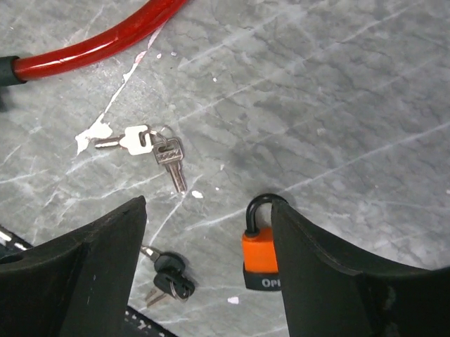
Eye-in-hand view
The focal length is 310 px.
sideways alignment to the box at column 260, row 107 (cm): box not visible
